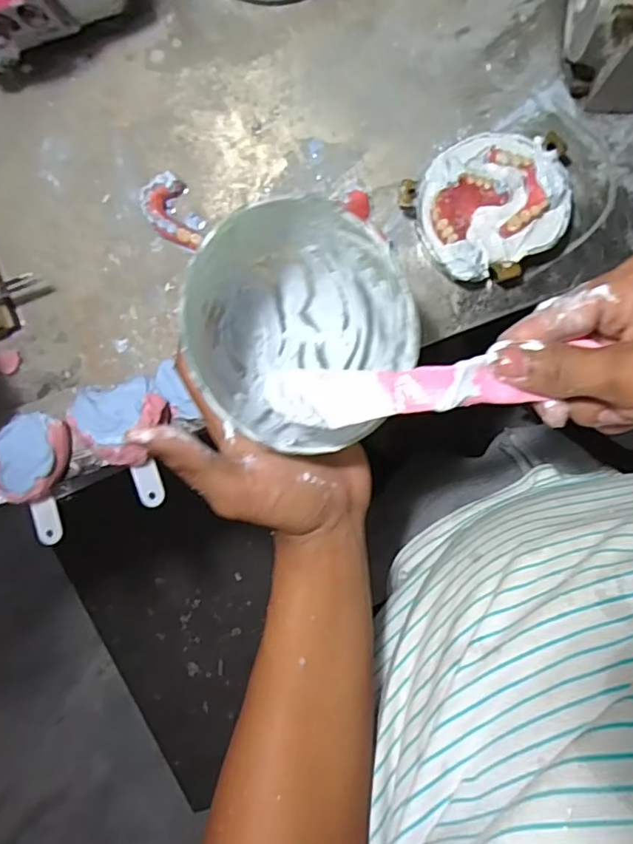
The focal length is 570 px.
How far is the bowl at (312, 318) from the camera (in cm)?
32.8
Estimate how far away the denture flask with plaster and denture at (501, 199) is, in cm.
41.8
